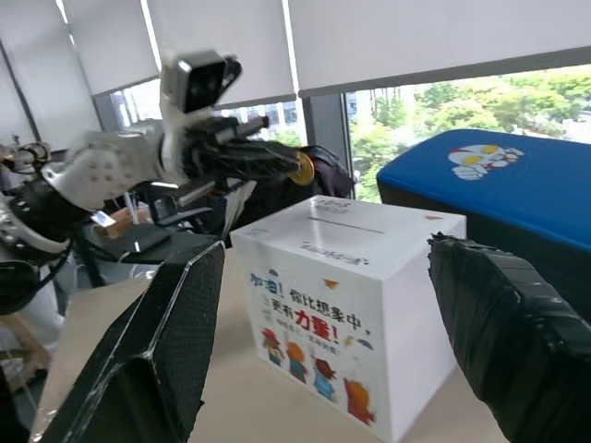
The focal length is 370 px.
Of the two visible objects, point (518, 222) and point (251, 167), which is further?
point (518, 222)

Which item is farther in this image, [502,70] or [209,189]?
[502,70]

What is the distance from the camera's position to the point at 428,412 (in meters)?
0.290

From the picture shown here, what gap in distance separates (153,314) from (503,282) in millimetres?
66

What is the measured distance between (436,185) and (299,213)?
19.5 cm

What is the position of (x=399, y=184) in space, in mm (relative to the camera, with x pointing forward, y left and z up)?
(490, -147, 51)

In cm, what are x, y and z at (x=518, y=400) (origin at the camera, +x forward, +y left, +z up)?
(6.5, -4.1, -3.2)

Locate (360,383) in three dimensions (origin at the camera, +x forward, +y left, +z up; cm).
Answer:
(26.6, -5.2, -11.9)

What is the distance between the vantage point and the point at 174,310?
2.66 inches

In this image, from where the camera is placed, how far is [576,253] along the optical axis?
30.9 cm

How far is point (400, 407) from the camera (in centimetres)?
26.2

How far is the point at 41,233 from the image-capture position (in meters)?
0.322

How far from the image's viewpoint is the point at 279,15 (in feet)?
3.261

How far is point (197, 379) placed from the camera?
76 mm

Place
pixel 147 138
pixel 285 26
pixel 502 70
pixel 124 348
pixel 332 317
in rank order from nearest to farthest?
pixel 124 348 < pixel 332 317 < pixel 147 138 < pixel 502 70 < pixel 285 26

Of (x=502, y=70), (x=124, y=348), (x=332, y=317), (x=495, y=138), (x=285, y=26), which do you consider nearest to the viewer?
(x=124, y=348)

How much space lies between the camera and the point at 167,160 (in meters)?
0.305

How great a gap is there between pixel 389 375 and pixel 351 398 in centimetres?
5.3

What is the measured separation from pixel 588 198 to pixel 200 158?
353 mm

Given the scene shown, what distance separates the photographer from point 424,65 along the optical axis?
0.789m

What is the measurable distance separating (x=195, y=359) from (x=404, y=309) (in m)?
0.194

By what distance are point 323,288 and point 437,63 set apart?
70.0cm

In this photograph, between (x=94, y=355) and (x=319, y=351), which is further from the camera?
(x=319, y=351)
